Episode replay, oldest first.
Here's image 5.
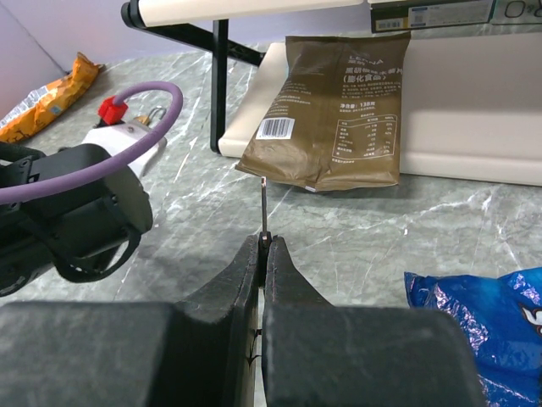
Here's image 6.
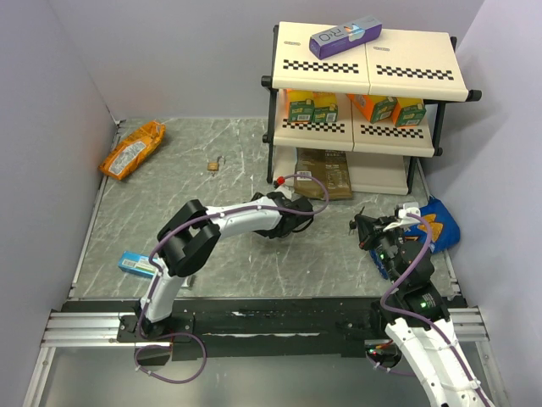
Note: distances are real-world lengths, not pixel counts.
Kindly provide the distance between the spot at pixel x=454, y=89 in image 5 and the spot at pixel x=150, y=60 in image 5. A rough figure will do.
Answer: roughly 664 mm
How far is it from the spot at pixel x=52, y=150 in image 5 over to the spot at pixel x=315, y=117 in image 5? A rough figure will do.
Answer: roughly 560 mm
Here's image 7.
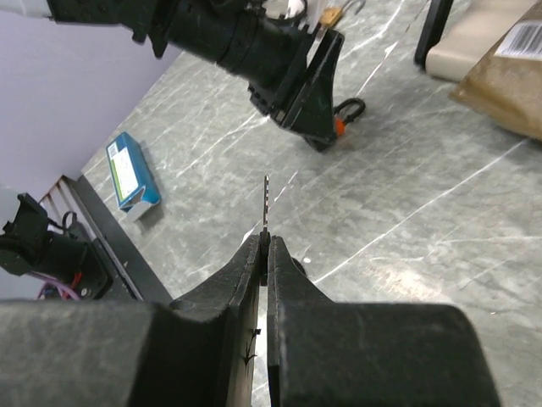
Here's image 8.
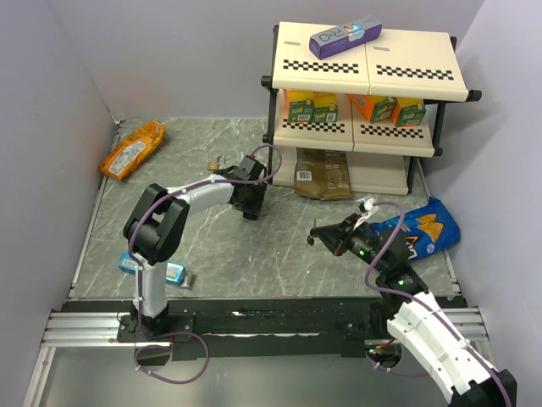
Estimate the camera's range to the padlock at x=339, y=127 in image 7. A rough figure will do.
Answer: roughly 387 mm
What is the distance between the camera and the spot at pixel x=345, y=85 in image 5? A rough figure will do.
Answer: roughly 442 mm
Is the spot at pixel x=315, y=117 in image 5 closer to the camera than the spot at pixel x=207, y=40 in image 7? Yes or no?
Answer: no
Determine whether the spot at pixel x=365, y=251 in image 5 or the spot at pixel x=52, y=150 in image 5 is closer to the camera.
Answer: the spot at pixel x=365, y=251 in image 5
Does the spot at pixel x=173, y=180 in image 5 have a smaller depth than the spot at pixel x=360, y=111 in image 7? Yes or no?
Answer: no
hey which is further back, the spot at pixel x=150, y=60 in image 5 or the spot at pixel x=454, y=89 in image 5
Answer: the spot at pixel x=150, y=60 in image 5
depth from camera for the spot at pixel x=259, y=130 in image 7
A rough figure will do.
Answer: roughly 478 mm
